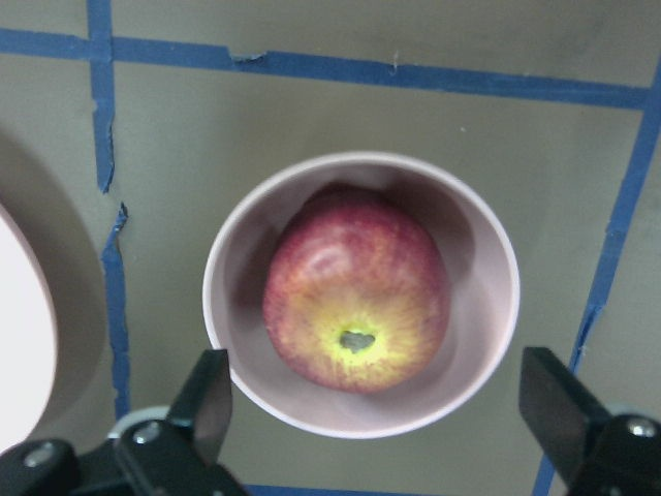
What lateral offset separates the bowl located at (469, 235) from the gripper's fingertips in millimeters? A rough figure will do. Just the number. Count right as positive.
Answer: 44
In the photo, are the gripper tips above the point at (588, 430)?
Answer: yes
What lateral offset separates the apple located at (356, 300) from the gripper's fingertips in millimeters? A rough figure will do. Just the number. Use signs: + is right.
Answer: -6
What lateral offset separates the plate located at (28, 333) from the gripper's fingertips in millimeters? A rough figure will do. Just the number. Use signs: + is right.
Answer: -165
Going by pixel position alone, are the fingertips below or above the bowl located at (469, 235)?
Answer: below
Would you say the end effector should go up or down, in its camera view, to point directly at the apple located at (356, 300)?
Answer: up
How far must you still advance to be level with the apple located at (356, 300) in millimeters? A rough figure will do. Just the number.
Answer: 10
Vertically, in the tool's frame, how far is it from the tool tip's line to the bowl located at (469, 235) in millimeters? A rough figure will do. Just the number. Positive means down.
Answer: -32
